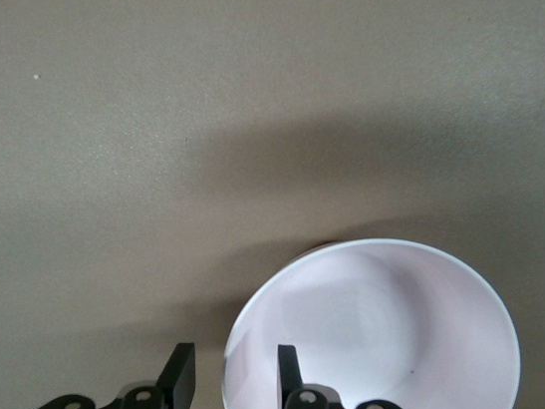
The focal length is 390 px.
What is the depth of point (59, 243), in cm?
19.0
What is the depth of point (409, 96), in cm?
17.4
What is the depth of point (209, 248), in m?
0.189
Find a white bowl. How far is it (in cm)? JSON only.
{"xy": [390, 320], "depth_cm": 19.4}
